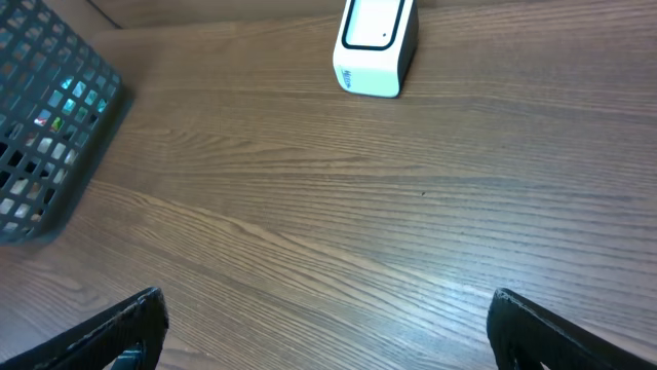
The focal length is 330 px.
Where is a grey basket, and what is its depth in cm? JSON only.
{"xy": [60, 83], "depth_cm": 53.2}
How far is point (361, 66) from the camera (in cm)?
41.5
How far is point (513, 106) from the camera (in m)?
0.381
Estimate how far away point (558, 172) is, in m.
0.335
